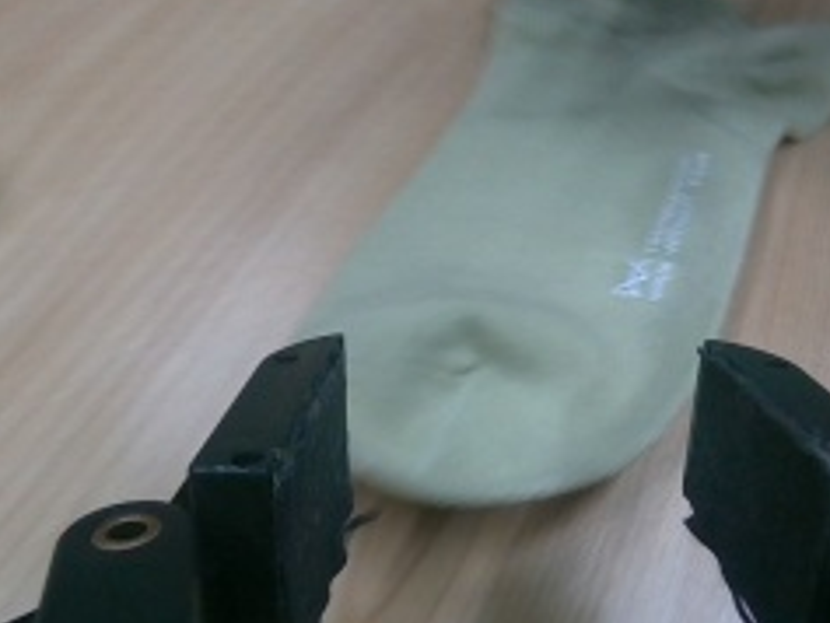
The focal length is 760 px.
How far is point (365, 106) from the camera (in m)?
0.190
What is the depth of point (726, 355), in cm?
9.1
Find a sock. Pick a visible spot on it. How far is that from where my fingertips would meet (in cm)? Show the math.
Where the fingertips would meet: pixel (520, 418), depth ~ 11.2 cm
Sock: pixel (527, 295), depth ~ 15.2 cm
Forward = object depth - fingertip depth = 15.2 - 11.2 = 4.0 cm
Right of the fingertips ~ 0.5 cm
Down from the fingertips ~ -2.2 cm
Straight-line distance = sqrt(forward**2 + right**2 + down**2) = sqrt(4.0**2 + 0.5**2 + (-2.2)**2) = 4.6 cm
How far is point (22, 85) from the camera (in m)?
0.183
